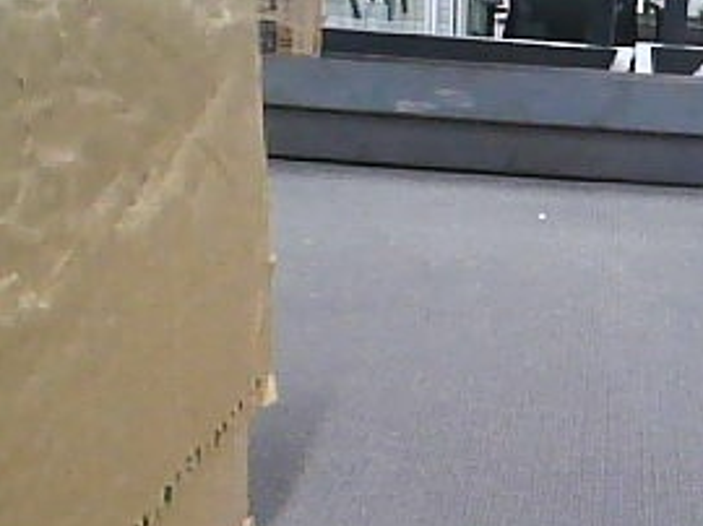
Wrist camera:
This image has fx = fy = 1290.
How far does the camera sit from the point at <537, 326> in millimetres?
669 mm.
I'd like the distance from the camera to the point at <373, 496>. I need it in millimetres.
492 mm.
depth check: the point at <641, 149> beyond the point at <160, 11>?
Yes.
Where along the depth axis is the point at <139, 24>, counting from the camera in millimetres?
328 mm.
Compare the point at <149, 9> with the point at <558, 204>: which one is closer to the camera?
The point at <149, 9>.
